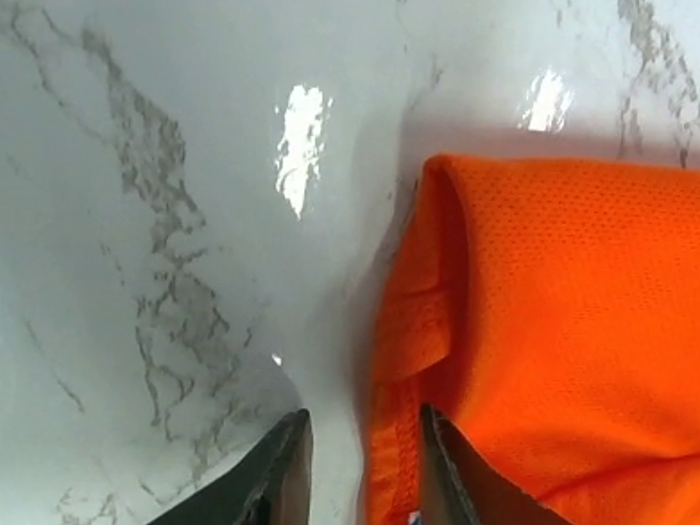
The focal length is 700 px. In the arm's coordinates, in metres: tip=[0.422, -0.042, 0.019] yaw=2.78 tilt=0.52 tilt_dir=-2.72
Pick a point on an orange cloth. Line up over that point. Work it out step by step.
Orange cloth: at (686, 355)
Where the gripper would land: (348, 408)
Offset right in the picture: about 0.085 m
Offset up in the picture: about 0.000 m
Picture right, in the arm's axes = (cos(yaw), sin(yaw)) = (cos(2.78), sin(2.78)) = (-0.935, 0.354)
Picture up, in the arm's axes = (-sin(yaw), cos(yaw)) = (-0.354, -0.935)
Move = offset right * picture right + offset up * picture up = 0.085 * (-0.935, 0.354) + 0.000 * (-0.354, -0.935) = (-0.079, 0.030) m
Goal = tip + move = (0.422, -0.042) + (-0.079, 0.030) = (0.343, -0.012) m
Length of the move = sqrt((-0.079)^2 + 0.030^2) = 0.085 m
Lined up to begin with (within 0.02 m)? 0.085 >= 0.02, so no
